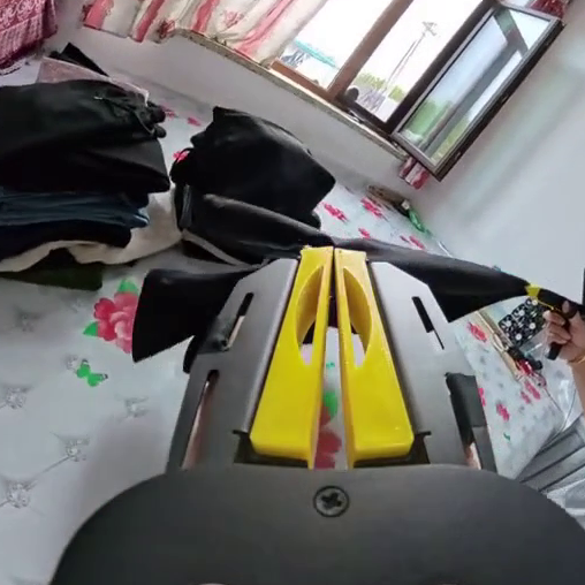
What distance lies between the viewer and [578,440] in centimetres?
130.9

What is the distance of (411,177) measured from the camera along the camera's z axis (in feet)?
7.784

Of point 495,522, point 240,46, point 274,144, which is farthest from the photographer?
point 240,46

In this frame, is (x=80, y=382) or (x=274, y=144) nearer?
(x=80, y=382)

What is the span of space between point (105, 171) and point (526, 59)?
257.6 cm

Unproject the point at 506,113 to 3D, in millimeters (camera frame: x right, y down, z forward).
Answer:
(1610, -1347, 1870)

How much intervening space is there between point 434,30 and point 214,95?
70.12 inches

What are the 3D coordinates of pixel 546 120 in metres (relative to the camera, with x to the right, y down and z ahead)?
(1.786, -1.195, 1.623)

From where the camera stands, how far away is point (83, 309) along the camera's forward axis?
575mm

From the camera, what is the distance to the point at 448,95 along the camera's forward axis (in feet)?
6.968

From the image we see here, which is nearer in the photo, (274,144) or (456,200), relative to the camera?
(274,144)

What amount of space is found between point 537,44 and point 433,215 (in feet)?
5.171

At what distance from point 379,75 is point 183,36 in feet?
4.839

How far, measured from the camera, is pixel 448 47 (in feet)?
6.268

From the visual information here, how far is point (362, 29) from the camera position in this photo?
1725mm

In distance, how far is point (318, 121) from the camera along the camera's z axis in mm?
1916

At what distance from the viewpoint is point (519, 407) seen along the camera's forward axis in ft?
3.892

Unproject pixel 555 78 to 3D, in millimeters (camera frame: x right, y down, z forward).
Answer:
(1907, -1541, 1520)

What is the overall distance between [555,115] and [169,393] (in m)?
2.685

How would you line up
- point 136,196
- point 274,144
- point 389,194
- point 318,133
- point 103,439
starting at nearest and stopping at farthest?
1. point 103,439
2. point 136,196
3. point 274,144
4. point 318,133
5. point 389,194

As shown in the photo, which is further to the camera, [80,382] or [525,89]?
[525,89]

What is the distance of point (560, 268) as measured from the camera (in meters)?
1.586

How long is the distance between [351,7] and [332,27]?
19.6cm
